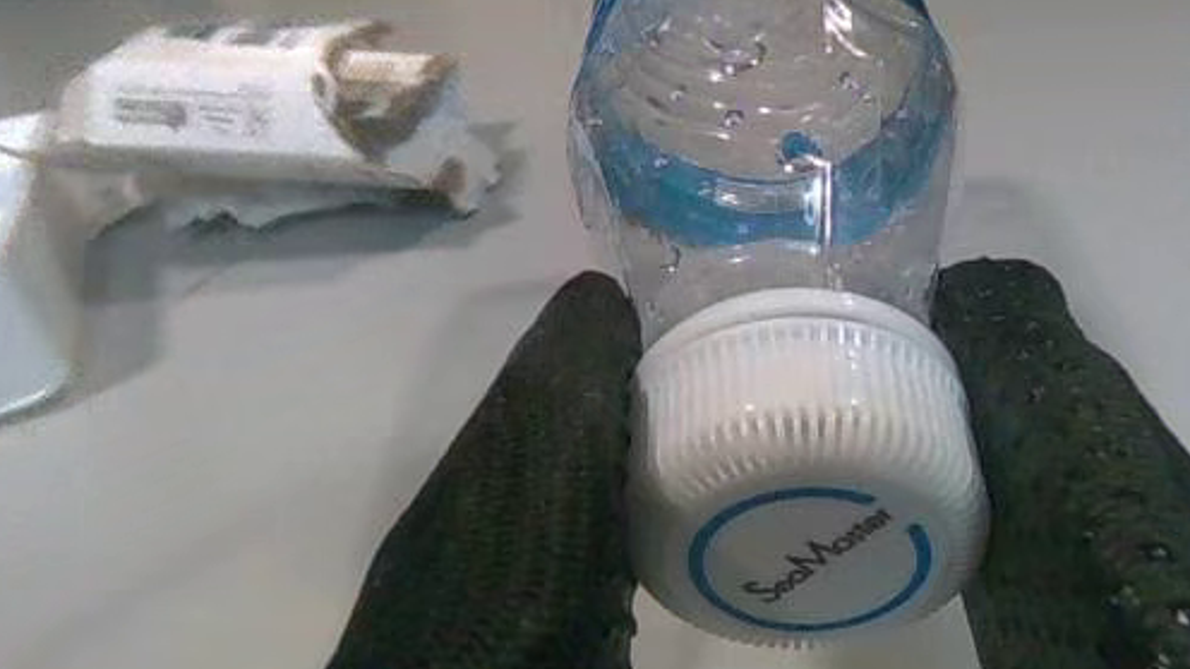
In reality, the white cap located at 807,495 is 26 millimeters wide.
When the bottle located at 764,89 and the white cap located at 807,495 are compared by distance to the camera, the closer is the white cap.
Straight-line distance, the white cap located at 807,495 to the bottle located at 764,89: 49 millimeters.
